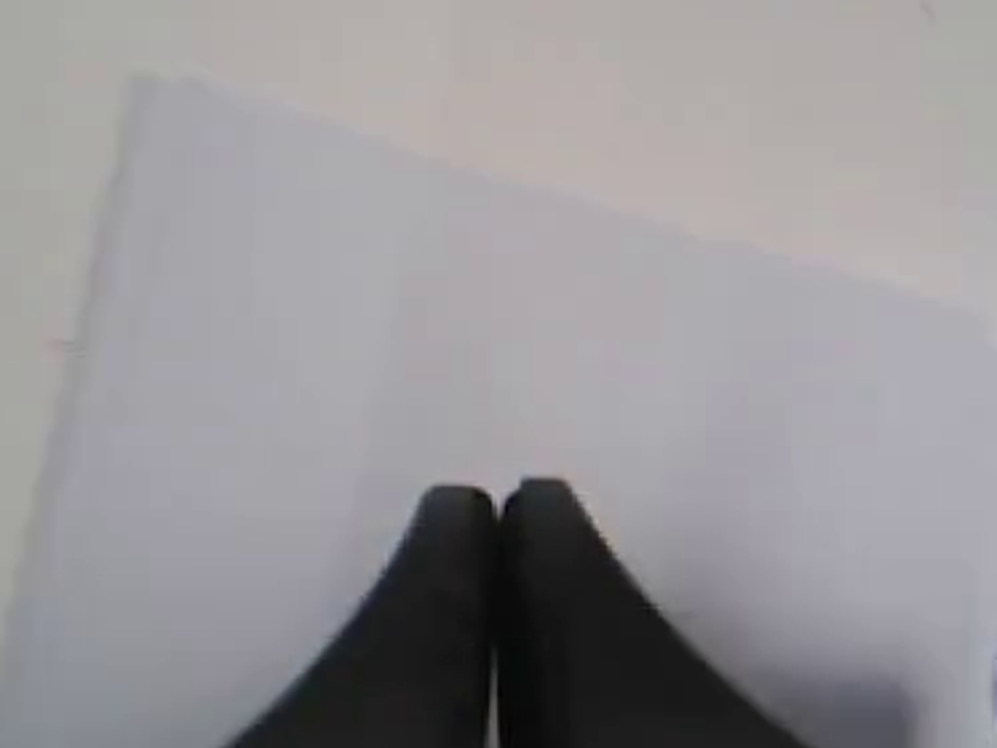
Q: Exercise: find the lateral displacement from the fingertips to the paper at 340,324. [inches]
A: 1.5 in left
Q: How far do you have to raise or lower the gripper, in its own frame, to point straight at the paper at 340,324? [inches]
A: 2.2 in down
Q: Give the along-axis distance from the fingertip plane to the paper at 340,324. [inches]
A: 8.3 in
